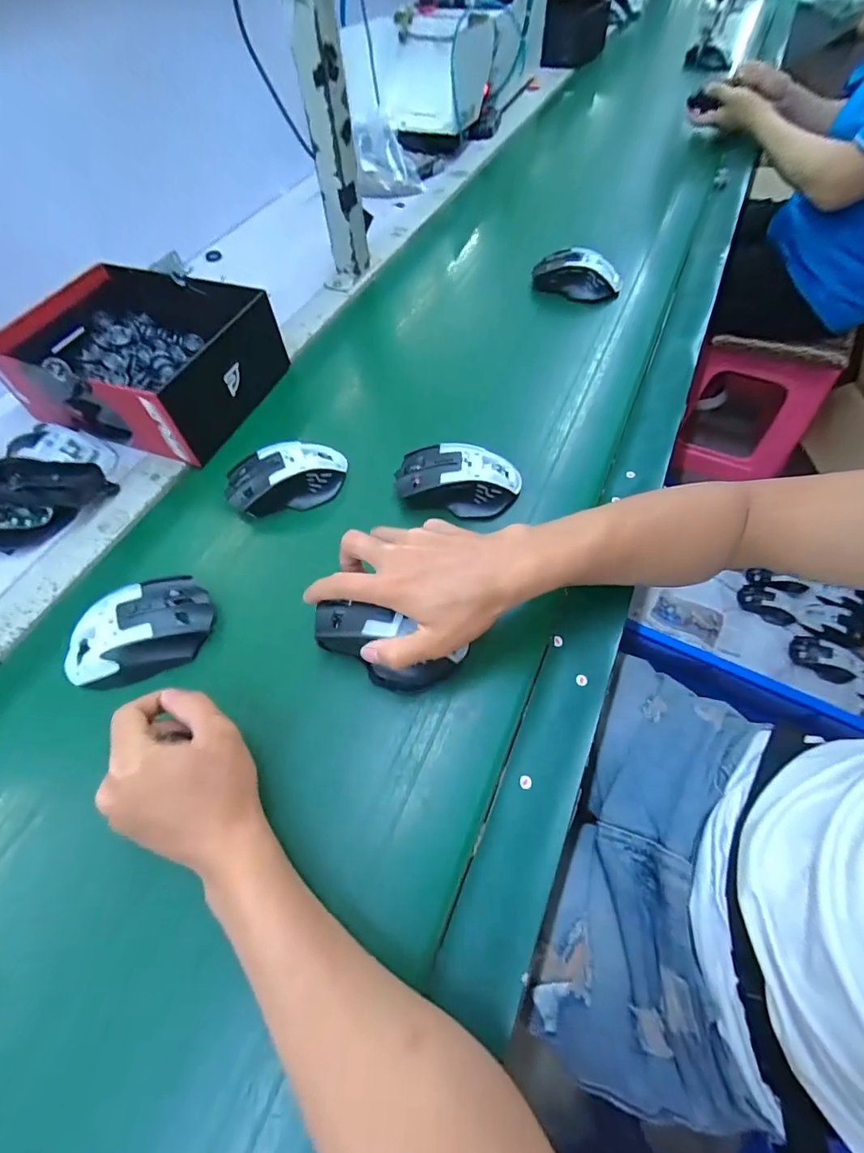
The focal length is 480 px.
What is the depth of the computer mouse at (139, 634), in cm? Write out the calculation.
Endpoints: (63, 666), (215, 605)
Real size ≈ 13.0 cm
Size in pixels = √((215 − 63)² + (666 − 605)²) = 164 px
Distance = focal length × real size ÷ size in pixels = 480 × 13.0 ÷ 164 = 38.0 cm
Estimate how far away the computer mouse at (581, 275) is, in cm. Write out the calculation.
Endpoints: (531, 272), (620, 287)
Real size ≈ 12.0 cm
Size in pixels = √((620 − 531)² + (287 − 272)²) = 90 px
Distance = focal length × real size ÷ size in pixels = 480 × 12.0 ÷ 90 = 64.0 cm
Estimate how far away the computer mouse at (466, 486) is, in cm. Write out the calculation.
Endpoints: (398, 468), (519, 494)
Real size ≈ 11.6 cm
Size in pixels = √((519 − 398)² + (494 − 468)²) = 124 px
Distance = focal length × real size ÷ size in pixels = 480 × 11.6 ÷ 124 = 44.9 cm
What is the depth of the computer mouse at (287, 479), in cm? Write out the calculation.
Endpoints: (226, 485), (348, 467)
Real size ≈ 12.0 cm
Size in pixels = √((348 − 226)² + (485 − 467)²) = 123 px
Distance = focal length × real size ÷ size in pixels = 480 × 12.0 ÷ 123 = 46.8 cm
